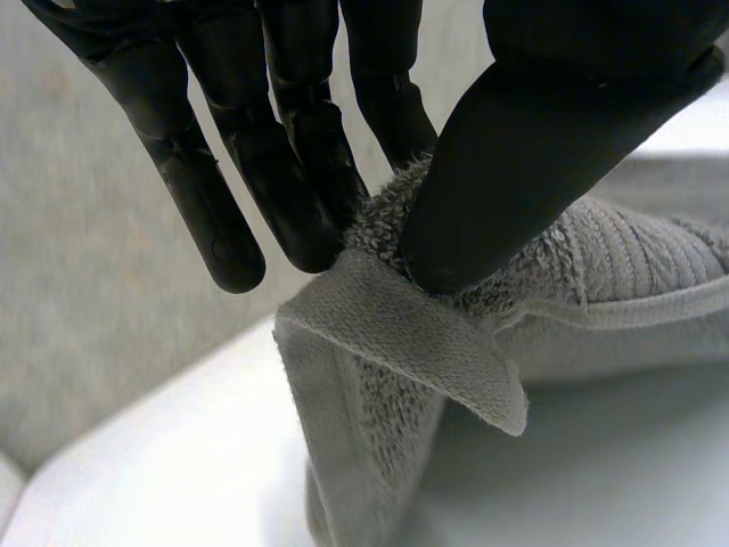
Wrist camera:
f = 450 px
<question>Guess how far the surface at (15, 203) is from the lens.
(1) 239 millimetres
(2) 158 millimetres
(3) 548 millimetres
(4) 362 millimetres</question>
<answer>(3) 548 millimetres</answer>
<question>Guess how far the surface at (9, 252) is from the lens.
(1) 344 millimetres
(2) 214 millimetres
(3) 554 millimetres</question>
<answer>(3) 554 millimetres</answer>
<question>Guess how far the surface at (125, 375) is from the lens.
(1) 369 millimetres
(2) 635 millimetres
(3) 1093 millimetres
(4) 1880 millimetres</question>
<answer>(2) 635 millimetres</answer>
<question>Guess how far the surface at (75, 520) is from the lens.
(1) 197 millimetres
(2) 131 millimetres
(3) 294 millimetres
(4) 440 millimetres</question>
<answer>(4) 440 millimetres</answer>
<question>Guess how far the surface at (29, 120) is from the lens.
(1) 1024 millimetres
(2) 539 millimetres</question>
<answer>(2) 539 millimetres</answer>
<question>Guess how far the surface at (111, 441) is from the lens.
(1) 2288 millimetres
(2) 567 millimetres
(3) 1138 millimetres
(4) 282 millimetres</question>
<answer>(2) 567 millimetres</answer>
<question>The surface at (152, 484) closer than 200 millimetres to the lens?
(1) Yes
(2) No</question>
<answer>(2) No</answer>
